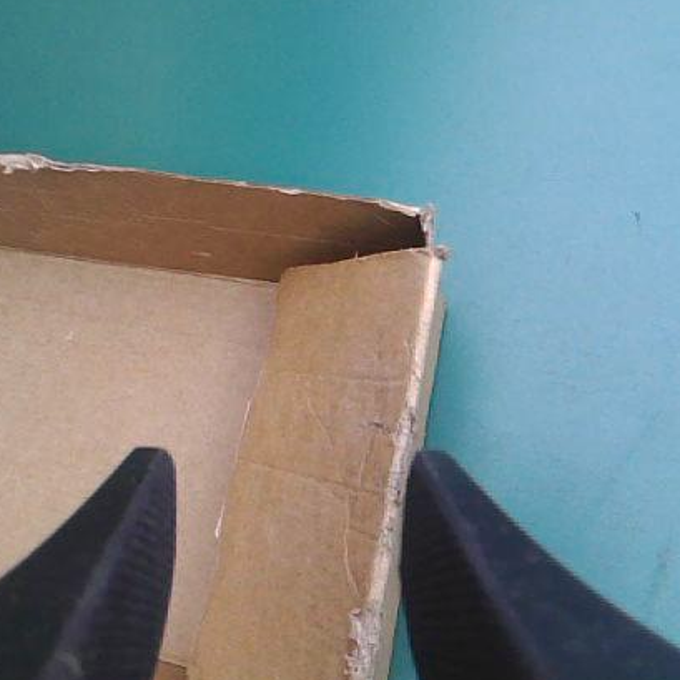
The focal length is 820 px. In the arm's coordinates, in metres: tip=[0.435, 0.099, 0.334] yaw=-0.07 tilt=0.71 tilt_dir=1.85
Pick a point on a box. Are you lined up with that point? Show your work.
Box: at (65, 315)
Spot straight below the gripper: (441, 533)
Offset right in the picture ~ -0.177 m
Offset up in the picture ~ 0.101 m
Picture right, in the arm's axes = (cos(yaw), sin(yaw)) = (cos(-0.07), sin(-0.07)) = (0.998, -0.070)
Picture up, in the arm's axes = (-sin(yaw), cos(yaw)) = (0.070, 0.998)
Move = offset right * picture right + offset up * picture up = -0.177 * (0.998, -0.070) + 0.101 * (0.070, 0.998) = (-0.170, 0.113) m
Target = tip + move = (0.435, 0.099) + (-0.170, 0.113) = (0.265, 0.212) m
Length of the move = sqrt((-0.170)**2 + 0.113**2) = 0.204 m
Lined up (within 0.02 m)? 0.204 >= 0.02, so no
